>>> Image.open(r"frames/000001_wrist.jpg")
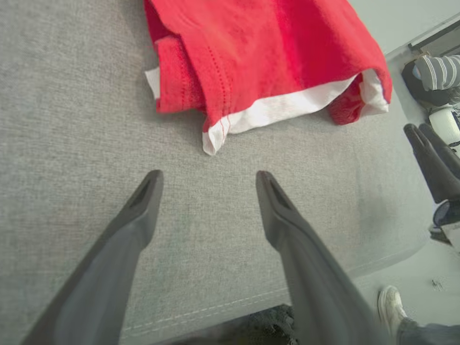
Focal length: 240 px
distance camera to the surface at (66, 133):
10.3 centimetres.
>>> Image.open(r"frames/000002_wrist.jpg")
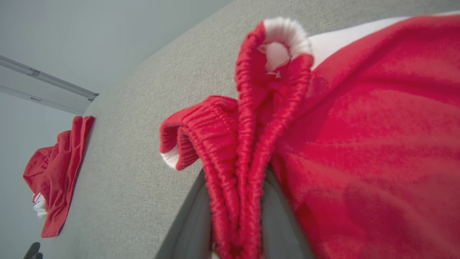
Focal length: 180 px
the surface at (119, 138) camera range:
29.4 centimetres.
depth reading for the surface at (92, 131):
38.4 centimetres.
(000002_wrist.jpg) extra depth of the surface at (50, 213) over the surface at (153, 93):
7.9 centimetres.
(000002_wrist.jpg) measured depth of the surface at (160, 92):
26.1 centimetres.
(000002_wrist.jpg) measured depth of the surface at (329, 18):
14.1 centimetres.
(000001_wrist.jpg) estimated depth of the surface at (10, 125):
8.9 centimetres.
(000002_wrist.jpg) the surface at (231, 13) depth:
22.4 centimetres.
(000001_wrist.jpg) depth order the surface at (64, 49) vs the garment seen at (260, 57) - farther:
The garment seen at (260, 57).
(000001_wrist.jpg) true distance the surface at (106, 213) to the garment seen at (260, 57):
12.8 centimetres.
